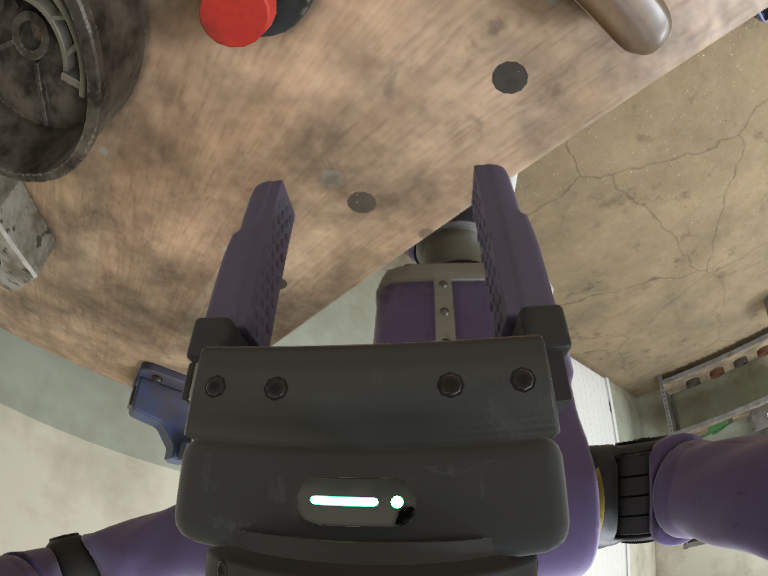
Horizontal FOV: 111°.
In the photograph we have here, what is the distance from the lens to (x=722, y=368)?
7.927 feet

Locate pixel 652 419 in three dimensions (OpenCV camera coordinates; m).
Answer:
(2.520, 1.234, 2.976)

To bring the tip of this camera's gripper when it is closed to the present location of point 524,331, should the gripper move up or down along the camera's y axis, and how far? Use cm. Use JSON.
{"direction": "down", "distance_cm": 4.2}

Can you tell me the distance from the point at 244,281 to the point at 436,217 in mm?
178

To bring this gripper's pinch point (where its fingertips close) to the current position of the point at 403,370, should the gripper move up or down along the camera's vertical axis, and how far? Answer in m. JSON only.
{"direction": "down", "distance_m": 0.047}

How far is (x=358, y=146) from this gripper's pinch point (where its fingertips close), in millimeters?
99

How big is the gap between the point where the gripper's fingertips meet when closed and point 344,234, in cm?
15.0

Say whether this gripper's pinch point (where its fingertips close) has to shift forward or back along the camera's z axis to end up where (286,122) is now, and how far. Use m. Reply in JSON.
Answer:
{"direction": "forward", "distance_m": 0.073}

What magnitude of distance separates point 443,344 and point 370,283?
1371 millimetres

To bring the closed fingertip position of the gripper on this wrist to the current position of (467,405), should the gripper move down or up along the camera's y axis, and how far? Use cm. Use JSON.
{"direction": "down", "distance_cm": 5.2}

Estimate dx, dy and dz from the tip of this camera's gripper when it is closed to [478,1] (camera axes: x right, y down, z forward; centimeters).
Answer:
(4.3, -9.5, 1.3)

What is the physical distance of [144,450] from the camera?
28.29 inches

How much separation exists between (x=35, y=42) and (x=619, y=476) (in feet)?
1.70

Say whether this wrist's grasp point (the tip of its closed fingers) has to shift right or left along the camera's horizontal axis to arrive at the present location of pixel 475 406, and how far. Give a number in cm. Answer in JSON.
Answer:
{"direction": "right", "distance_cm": 1.7}

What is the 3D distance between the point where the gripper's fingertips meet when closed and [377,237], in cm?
14.9

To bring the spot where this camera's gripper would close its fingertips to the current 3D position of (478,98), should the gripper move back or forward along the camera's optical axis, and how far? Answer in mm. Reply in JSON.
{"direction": "forward", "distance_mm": 56}

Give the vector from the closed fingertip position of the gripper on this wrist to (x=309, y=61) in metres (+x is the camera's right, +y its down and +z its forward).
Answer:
(-0.035, -0.078, 0.043)

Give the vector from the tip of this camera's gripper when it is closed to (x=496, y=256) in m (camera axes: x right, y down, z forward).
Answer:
(0.029, 0.024, -0.031)

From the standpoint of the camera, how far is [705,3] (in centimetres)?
11.2

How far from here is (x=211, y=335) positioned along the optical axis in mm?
86
